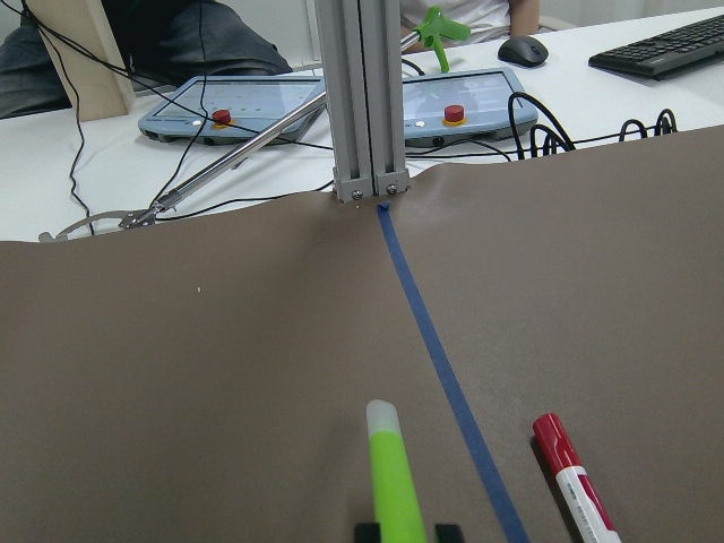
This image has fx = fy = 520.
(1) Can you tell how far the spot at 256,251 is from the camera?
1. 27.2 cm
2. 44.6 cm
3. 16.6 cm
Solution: 2.
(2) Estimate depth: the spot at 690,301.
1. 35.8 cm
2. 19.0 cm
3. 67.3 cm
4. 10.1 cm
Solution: 1.
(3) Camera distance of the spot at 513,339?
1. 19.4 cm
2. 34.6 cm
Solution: 2.
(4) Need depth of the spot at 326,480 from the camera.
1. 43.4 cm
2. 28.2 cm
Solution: 2.
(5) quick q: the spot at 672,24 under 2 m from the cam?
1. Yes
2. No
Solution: 1.
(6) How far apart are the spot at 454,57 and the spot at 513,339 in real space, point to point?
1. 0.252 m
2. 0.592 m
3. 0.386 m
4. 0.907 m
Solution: 4.
